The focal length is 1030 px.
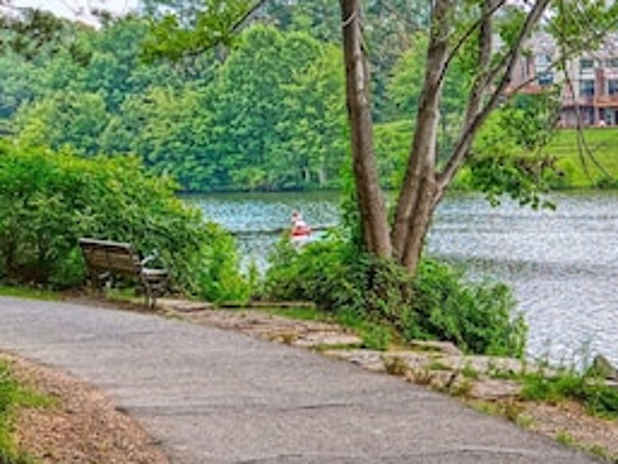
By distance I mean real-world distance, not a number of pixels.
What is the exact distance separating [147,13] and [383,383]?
8.01 meters

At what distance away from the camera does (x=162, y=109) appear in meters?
49.6

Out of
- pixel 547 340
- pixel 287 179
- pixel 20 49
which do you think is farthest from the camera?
pixel 287 179

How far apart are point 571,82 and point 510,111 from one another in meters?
1.25

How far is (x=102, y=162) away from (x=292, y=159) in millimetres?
34750

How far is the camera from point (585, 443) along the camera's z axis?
5.91 meters

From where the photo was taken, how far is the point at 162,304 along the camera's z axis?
12185 mm

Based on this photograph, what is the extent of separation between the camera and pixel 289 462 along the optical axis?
5.47 m

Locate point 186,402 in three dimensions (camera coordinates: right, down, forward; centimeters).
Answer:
(-79, 112, 692)

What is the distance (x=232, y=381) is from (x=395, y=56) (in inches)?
263

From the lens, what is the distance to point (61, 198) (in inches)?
562

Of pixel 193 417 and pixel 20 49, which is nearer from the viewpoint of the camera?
pixel 193 417

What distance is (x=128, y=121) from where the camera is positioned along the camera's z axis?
5114 cm

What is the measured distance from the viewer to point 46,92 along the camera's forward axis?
162 feet

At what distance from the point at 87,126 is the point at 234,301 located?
1551 inches

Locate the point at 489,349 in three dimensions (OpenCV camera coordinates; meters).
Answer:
(2.17, 1.42, 12.24)

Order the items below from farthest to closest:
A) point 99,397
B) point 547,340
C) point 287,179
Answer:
1. point 287,179
2. point 547,340
3. point 99,397

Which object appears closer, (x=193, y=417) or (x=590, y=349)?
(x=193, y=417)

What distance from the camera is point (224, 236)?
14.9 meters

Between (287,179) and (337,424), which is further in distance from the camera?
(287,179)

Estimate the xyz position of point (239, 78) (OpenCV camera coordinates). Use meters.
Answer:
(-3.20, -7.23, 48.64)

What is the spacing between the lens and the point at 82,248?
13.5 m

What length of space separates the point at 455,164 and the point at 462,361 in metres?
4.23
